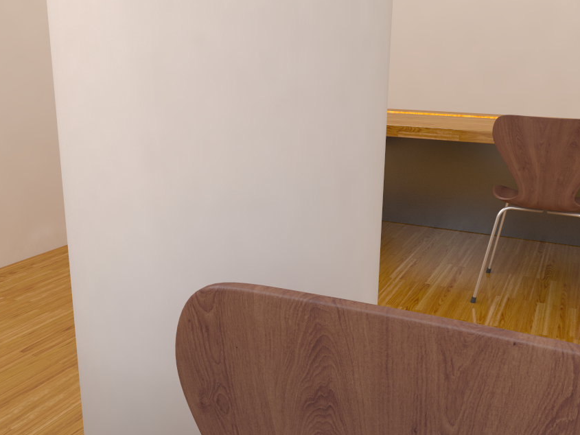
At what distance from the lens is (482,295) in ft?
7.55

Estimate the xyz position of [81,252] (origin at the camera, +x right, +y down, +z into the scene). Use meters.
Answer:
(-0.25, 0.04, 0.73)

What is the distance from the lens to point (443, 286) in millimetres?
2388

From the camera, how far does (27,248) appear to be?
2.67 metres

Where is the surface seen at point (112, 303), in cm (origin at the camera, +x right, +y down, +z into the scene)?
(-20, 10, 70)

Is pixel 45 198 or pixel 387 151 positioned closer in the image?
pixel 45 198

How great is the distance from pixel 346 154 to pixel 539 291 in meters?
1.93

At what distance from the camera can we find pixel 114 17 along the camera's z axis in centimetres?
61

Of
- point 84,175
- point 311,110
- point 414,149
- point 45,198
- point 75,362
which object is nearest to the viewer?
point 311,110

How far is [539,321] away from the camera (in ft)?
6.80

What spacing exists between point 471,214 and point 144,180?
2.70 m

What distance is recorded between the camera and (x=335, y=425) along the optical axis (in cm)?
47

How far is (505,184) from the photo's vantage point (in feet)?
9.84

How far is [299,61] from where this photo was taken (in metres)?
0.62

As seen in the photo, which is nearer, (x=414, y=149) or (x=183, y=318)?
(x=183, y=318)

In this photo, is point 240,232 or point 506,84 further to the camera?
point 506,84

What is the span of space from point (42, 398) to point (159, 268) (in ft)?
3.72

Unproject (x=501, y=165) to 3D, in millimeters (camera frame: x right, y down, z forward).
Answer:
(1050, -261, 2990)

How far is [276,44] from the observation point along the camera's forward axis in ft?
2.00

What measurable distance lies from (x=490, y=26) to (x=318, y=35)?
14.3ft

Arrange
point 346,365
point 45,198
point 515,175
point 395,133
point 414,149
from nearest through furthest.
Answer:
point 346,365, point 515,175, point 395,133, point 45,198, point 414,149

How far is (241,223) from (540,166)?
1.66 m

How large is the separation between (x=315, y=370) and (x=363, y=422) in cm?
5
